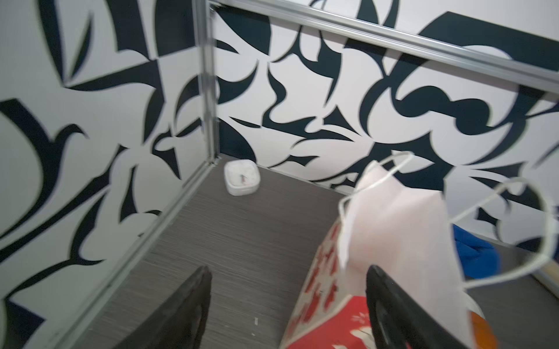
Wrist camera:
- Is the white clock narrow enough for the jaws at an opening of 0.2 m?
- Yep
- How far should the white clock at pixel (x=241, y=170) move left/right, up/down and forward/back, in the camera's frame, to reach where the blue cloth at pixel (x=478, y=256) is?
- Right 0.610 m, down 0.204 m, back 0.062 m
